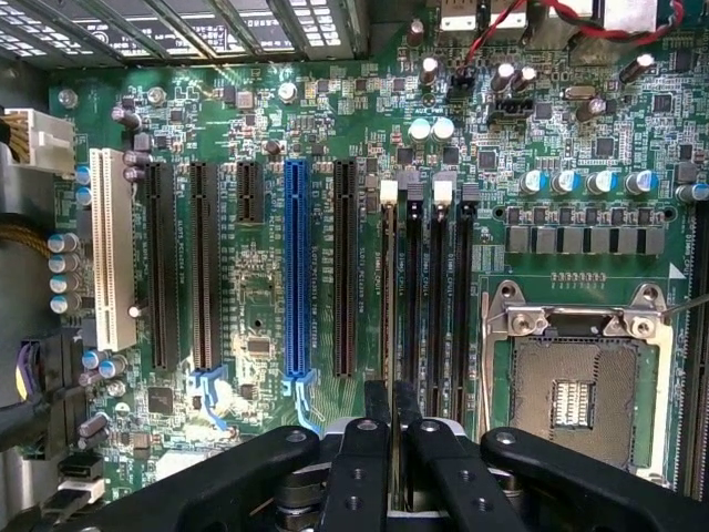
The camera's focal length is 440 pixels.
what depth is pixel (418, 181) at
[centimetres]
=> 18 cm
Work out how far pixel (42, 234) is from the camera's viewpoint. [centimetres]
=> 19 cm
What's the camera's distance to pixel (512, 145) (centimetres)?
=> 17 cm
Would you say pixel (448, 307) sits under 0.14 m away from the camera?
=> nope
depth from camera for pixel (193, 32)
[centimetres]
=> 16 cm
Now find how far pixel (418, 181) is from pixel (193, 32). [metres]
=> 0.10 m
